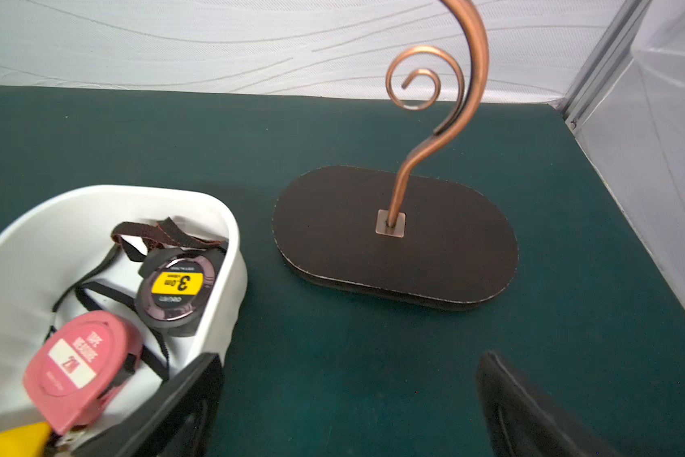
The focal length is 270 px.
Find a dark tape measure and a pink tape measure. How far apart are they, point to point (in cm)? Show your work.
Dark tape measure: at (177, 271), depth ≈ 21.3 cm
Pink tape measure: at (80, 369), depth ≈ 18.1 cm
Gap in the image plane ≈ 7.1 cm
Depth gap = 21.3 - 18.1 = 3.2 cm
Straight-line distance = √(gap in the image plane² + depth gap²) = √(7.1² + 3.2²) = 7.8 cm
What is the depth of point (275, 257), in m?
0.259
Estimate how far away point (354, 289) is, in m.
0.236
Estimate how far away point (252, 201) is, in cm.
29.7
